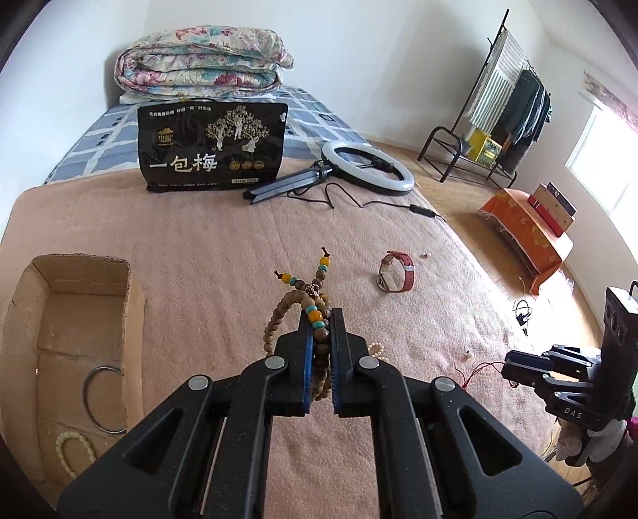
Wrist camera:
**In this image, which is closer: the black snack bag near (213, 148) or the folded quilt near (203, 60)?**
the black snack bag

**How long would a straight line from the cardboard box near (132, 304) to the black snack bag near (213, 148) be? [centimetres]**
26 centimeters

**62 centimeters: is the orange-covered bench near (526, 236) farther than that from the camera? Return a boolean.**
true

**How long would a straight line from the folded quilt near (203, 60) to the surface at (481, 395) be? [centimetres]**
122 centimeters

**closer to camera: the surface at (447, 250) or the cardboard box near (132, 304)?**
the cardboard box near (132, 304)

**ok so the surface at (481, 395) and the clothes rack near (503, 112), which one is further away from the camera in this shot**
the clothes rack near (503, 112)

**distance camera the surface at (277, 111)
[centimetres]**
33 centimeters

